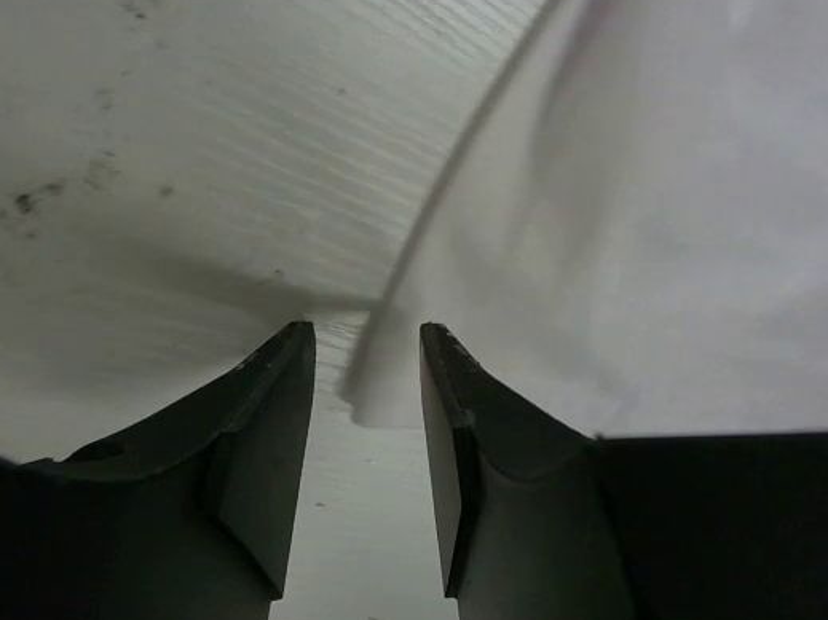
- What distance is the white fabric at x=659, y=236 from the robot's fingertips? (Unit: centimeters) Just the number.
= 9.7
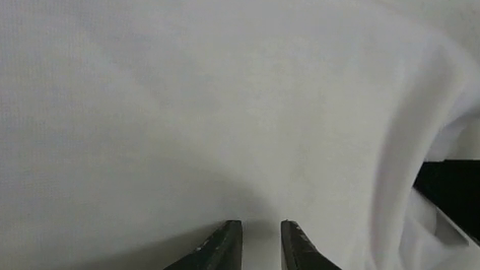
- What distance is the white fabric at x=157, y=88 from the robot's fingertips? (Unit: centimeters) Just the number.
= 6.2
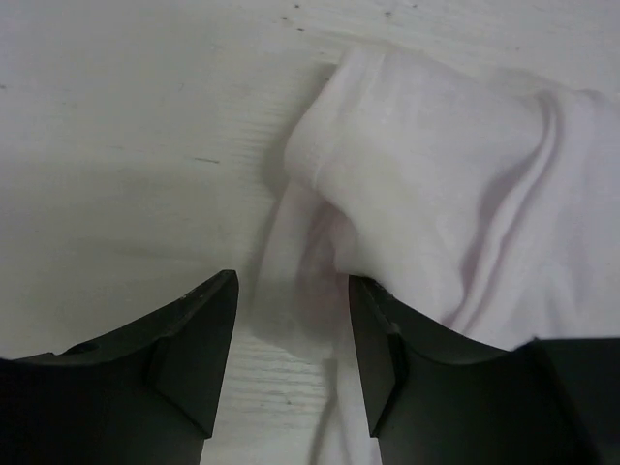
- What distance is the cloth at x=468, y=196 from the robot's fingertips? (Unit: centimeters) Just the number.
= 8.6
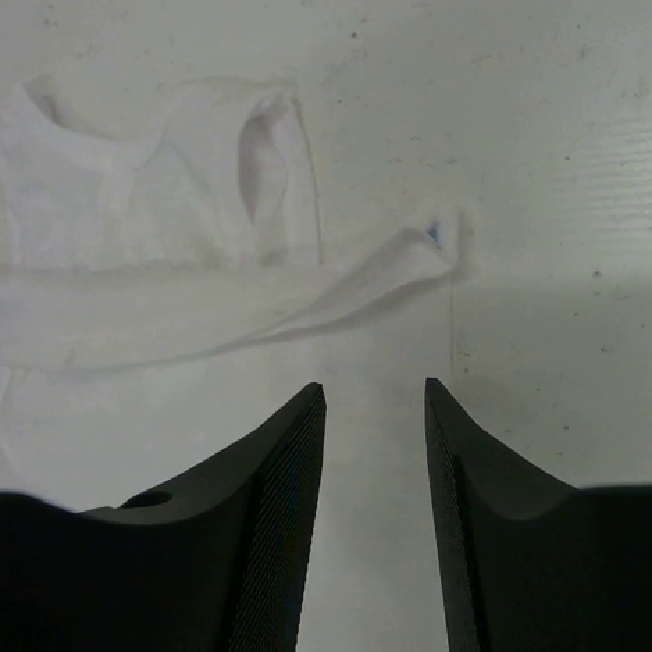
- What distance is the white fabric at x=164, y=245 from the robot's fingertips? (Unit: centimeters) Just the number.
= 14.2
